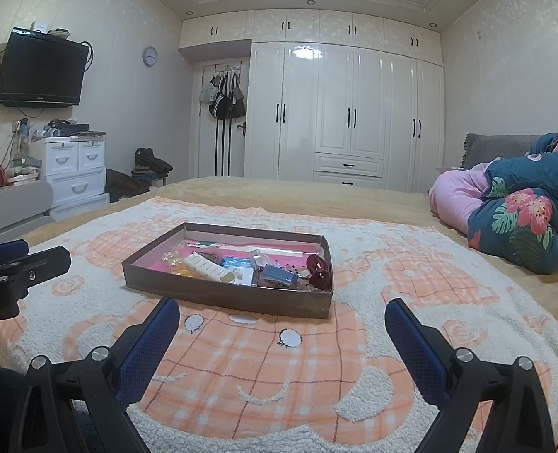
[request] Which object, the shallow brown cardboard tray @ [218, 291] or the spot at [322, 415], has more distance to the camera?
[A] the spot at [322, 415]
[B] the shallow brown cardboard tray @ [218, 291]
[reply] B
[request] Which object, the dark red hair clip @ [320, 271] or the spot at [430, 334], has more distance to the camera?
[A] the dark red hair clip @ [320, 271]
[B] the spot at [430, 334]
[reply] A
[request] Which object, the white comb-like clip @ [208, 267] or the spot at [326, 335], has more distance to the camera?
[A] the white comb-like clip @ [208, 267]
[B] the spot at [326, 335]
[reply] A
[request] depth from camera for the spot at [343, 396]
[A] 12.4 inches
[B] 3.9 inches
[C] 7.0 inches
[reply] C
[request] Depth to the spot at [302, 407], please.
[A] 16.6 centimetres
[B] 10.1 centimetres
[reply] A
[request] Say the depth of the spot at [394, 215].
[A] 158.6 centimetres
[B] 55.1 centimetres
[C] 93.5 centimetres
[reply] C
